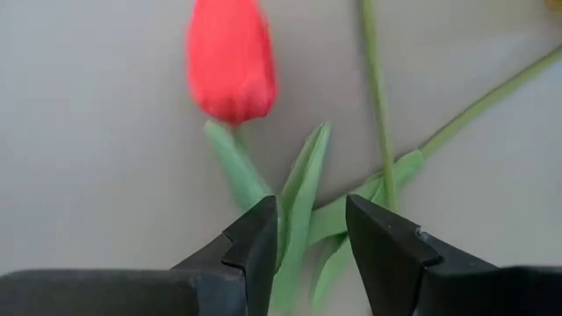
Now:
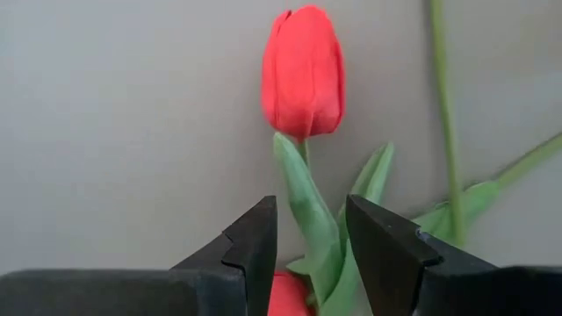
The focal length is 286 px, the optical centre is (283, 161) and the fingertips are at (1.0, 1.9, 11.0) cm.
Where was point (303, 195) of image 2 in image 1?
[244, 184]
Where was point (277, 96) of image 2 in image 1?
[206, 83]
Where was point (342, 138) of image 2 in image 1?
[277, 119]
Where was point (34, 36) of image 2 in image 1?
out of view
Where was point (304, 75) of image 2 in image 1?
[231, 61]
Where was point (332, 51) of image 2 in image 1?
[258, 34]
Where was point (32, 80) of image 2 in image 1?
out of view
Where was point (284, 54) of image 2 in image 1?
[208, 39]
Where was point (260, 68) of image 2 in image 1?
[185, 54]
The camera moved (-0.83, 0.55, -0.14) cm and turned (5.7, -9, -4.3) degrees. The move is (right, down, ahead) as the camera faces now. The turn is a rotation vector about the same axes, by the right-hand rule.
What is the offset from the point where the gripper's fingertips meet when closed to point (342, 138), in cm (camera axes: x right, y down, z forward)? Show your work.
Same point in image 1: (277, 119)
Lens distortion: small
With the camera's turn undone = (277, 119) rotated by (-5.7, 9, 4.3) degrees = (324, 149)
Parallax in x = 324 - 342 = -18 px
Pixels from centre = 324 - 283 = 41 px
Depth = (focal length * move right - pixels from centre * move ahead) / parallax = (286 * (-0.83) - 41 * (-0.14)) / (-18) = (-237.38 - (-5.74)) / (-18) = -231.64 / (-18) = 12.9 cm
Right of the camera = (x - centre x) * depth / focal length = (342 - 283) * 12.9 / 286 = 2.7 cm
Down from the camera = (y - centre y) * depth / focal length = (138 - 161) * 12.9 / 286 = -1.0 cm
From the fingertips = (right, down, depth) - fingertips = (2.7, -1.0, 12.9) - (1.0, 1.9, 11.0) = (1.7, -2.9, 1.9) cm
Would closing now pinch that exact spot? no
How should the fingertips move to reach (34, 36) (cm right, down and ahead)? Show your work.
Same point in image 1: out of view, so can't triangulate
Estimated depth: about 11.6 cm
Right of the camera = (x - centre x) * depth / focal length = (34 - 283) * 11.6 / 286 = -10.1 cm
Down from the camera = (y - centre y) * depth / focal length = (36 - 161) * 11.6 / 286 = -5.1 cm
From the fingertips = (right, down, depth) - fingertips = (-10.1, -5.1, 11.6) - (1.0, 1.9, 11.0) = (-11.1, -7.0, 0.6) cm
Would closing now pinch that exact spot? no
